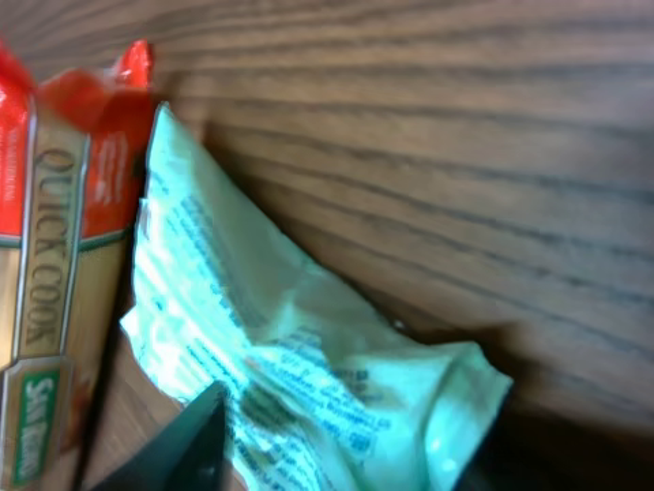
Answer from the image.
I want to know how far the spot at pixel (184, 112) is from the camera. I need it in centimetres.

about 15.7 centimetres

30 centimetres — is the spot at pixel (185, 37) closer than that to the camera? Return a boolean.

true

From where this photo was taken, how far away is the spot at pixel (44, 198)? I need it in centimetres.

about 13.9 centimetres

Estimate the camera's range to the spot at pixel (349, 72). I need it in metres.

about 0.109 metres

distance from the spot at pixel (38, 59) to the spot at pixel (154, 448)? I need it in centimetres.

about 27.5 centimetres

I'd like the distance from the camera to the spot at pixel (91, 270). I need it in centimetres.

about 16.4 centimetres

